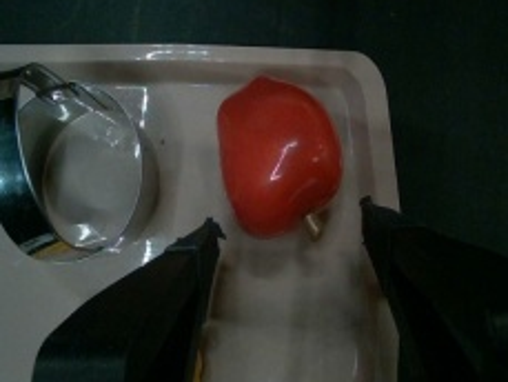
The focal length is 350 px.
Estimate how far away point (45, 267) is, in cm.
17.1
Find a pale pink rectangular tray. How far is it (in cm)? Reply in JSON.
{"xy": [367, 365], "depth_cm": 18.1}
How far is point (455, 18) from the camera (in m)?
0.209
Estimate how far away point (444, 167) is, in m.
0.205
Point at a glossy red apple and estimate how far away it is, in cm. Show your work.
Location: (280, 156)
Endpoints: (224, 178), (332, 125)
Size in the image = sqrt((332 - 224)^2 + (178 - 125)^2) = 120 px
Physical size ≈ 4.7 cm
Distance from the camera = focal length * physical size / size in the image = 350 * 4.7 / 120 = 13.7 cm
